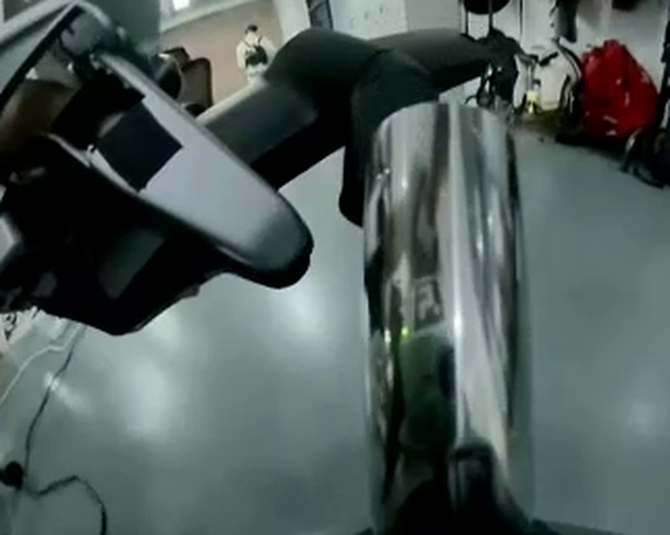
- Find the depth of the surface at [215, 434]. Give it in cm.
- Somewhere near 50 centimeters.
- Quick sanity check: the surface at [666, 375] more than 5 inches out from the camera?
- yes
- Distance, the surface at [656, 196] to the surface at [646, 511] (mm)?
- Approximately 1056 millimeters.
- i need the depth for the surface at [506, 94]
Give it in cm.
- It's roughly 147 centimeters from the lens.
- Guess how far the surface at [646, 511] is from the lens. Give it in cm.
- 16 centimeters from the camera.
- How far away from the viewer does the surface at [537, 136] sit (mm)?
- 1405 millimeters or so.
